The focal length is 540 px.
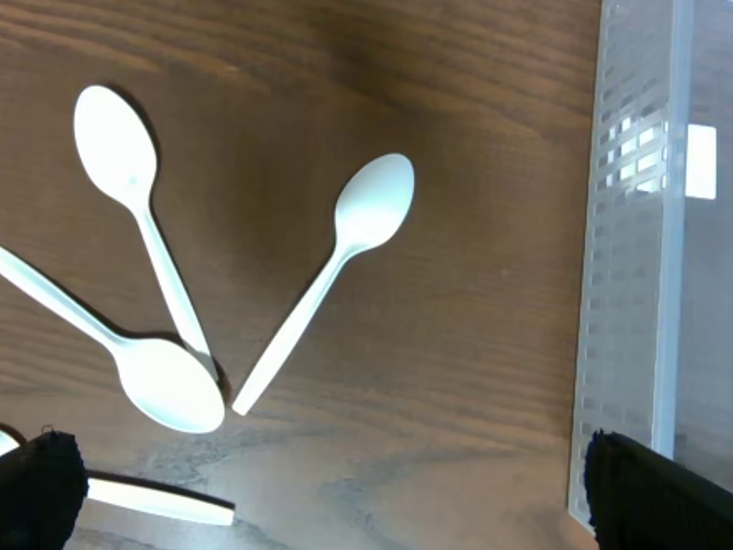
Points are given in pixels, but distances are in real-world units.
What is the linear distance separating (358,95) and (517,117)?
0.10 metres

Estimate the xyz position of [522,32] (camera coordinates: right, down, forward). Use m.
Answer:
(0.094, -0.147, 0.331)

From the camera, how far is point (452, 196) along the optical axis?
1.033 ft

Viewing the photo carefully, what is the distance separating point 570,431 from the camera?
12.35 inches

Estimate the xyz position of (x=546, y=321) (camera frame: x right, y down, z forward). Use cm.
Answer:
(10.2, 2.7, 31.7)

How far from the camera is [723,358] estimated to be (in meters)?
0.33

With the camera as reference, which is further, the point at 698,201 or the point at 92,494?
the point at 698,201

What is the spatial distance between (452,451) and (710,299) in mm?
178

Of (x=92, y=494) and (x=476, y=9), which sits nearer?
(x=92, y=494)

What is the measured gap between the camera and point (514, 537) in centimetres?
30.3

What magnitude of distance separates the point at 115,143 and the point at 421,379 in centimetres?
21.0

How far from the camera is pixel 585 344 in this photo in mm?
309

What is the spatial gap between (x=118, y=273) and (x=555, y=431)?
0.845ft

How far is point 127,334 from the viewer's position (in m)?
0.28

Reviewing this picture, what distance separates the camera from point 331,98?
0.31 meters

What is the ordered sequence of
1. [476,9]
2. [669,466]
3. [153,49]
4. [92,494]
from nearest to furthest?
[669,466] < [92,494] < [153,49] < [476,9]

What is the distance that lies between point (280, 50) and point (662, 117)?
0.20 m

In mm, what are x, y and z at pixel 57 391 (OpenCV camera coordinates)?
(-162, 61, 271)

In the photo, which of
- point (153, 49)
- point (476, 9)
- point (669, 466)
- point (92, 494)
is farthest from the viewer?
point (476, 9)

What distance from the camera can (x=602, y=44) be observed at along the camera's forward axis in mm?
334

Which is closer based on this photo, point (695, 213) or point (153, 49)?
point (153, 49)

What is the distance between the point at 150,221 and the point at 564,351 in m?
0.24

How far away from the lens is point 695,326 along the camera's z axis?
0.33 m
